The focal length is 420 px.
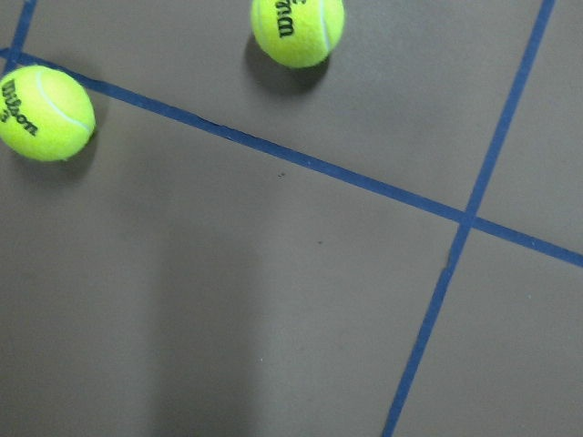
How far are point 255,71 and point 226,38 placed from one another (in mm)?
36

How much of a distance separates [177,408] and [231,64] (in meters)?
0.30

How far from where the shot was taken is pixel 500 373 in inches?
14.18

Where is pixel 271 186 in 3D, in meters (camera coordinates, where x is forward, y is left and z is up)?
(0.352, 0.017, 0.026)

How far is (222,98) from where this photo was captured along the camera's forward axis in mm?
349

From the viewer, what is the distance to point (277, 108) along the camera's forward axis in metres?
0.35

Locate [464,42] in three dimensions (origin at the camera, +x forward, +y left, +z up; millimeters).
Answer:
(346, -141, 144)

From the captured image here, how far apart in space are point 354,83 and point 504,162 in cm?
14.1

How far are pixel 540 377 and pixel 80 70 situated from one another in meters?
0.47

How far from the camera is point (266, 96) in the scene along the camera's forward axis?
0.35 m

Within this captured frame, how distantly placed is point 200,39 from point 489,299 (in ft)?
1.06

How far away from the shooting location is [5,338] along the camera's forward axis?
36.0 cm

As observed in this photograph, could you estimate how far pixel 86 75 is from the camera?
13.70 inches

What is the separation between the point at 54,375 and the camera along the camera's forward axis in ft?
1.19

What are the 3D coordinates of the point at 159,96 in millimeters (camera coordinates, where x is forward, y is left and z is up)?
(349, 110, 100)

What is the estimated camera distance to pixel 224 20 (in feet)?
1.14

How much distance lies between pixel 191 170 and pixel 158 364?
0.17 meters

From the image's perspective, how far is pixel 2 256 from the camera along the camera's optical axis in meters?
0.36
